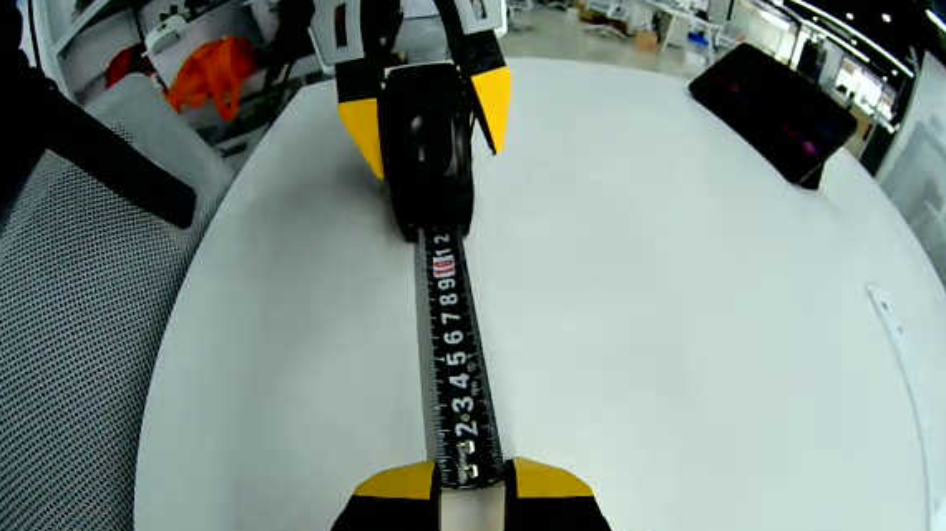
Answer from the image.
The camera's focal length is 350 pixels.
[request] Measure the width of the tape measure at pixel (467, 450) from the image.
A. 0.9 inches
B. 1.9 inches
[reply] A
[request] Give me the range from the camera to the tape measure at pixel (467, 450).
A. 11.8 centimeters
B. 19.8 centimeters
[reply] A
